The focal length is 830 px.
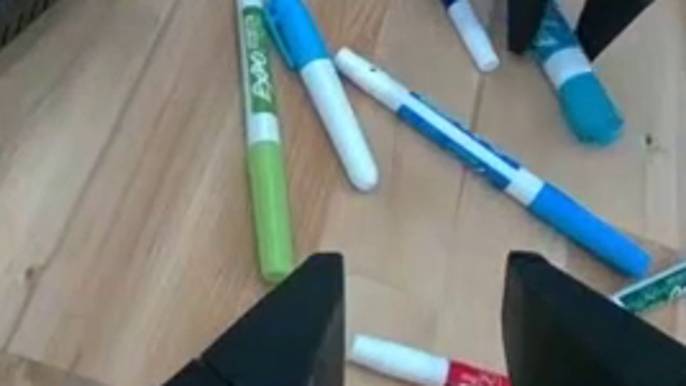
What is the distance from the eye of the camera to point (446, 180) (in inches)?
11.90

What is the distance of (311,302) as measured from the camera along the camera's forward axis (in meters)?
0.09

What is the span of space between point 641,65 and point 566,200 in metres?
0.10

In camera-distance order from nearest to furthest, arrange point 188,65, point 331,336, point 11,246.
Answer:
point 331,336
point 11,246
point 188,65

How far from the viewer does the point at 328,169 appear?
0.29 meters

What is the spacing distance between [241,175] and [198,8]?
0.07 meters

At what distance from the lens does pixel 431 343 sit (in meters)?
0.27

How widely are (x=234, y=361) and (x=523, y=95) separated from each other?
0.28m

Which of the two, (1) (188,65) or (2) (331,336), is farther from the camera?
(1) (188,65)

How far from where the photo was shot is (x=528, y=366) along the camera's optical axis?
9.5 cm

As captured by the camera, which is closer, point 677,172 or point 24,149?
point 24,149

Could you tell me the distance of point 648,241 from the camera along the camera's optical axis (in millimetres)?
314

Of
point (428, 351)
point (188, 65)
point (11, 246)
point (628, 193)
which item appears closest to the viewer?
point (11, 246)

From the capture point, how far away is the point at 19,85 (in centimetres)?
27.2

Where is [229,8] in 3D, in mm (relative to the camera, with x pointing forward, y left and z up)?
(314, 43, 70)

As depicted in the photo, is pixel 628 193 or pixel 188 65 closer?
pixel 188 65

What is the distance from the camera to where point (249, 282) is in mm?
261

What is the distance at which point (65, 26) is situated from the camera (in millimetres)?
289

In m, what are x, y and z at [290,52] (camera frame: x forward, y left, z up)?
(0.306, 0.019, 0.052)

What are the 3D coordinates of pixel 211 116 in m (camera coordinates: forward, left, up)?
(0.287, 0.046, 0.027)

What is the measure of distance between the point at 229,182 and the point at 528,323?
192 mm

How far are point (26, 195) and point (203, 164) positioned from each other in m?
0.06

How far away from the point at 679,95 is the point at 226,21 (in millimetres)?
200
